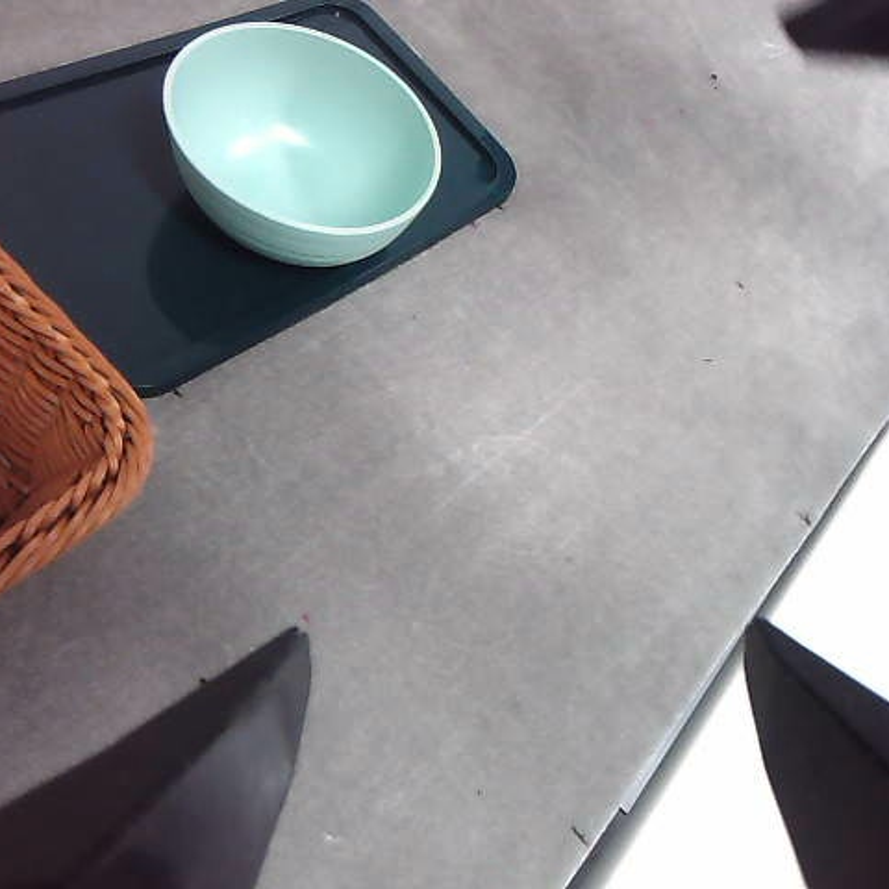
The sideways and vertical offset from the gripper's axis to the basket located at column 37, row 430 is 17.3 centimetres left and 2.7 centimetres down.
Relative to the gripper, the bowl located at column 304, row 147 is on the left.
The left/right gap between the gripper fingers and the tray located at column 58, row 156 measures 21.4 centimetres left.
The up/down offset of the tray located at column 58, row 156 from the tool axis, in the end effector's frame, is 6.0 centimetres up.
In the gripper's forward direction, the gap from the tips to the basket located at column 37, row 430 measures 17.3 centimetres.
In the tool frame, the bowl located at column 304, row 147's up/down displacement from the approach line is 6.3 centimetres up.
